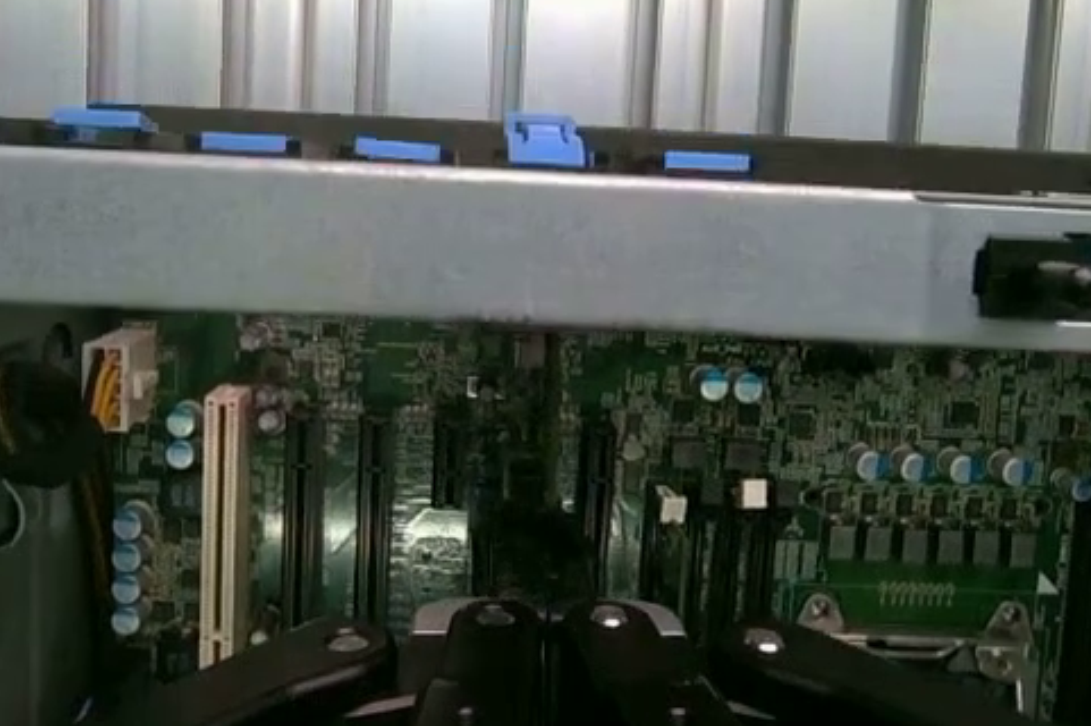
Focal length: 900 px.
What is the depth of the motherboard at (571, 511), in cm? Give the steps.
Actual size ≈ 27.3 cm
Edges: (113, 491), (1072, 533)
Apparent size = √((1072 − 113)² + (533 − 491)²) = 960 px
Depth = focal length × actual size ÷ apparent size = 900 × 27.3 ÷ 960 = 25.6 cm
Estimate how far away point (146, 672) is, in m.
0.248
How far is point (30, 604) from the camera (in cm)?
22.2
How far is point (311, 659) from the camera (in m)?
0.096
